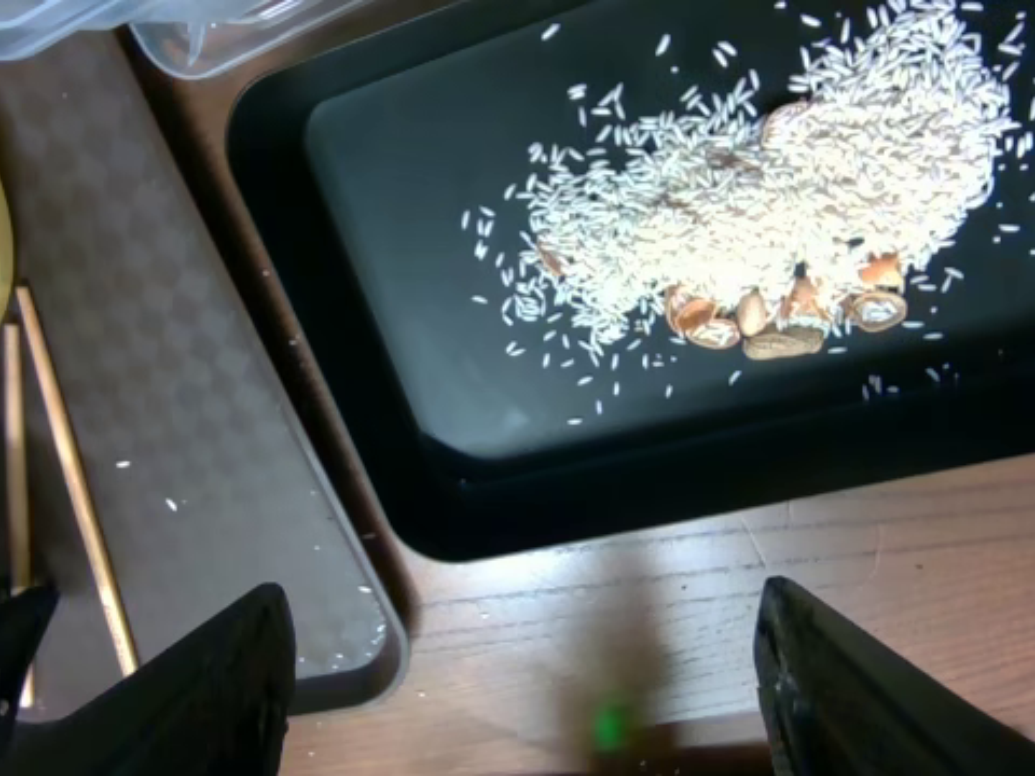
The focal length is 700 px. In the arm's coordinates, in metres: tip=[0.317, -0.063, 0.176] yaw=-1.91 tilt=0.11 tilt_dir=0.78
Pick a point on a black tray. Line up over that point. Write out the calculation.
Black tray: pixel (380, 132)
Spot straight below the gripper: (561, 294)
Gap right in the picture ~ -0.066 m
Gap up in the picture ~ 0.058 m
Picture right, in the arm's axes = (cos(yaw), sin(yaw)) = (cos(-1.91), sin(-1.91)) = (-0.333, -0.943)
Picture up, in the arm's axes = (-sin(yaw), cos(yaw)) = (0.943, -0.333)
Move = gap right * picture right + gap up * picture up = -0.066 * (-0.333, -0.943) + 0.058 * (0.943, -0.333) = (0.077, 0.043) m
Target = tip + move = (0.317, -0.063) + (0.077, 0.043) = (0.394, -0.020) m
Distance to move = sqrt(0.077**2 + 0.043**2) = 0.088 m
Lined up already (within 0.02 m)? 0.088 >= 0.02, so no
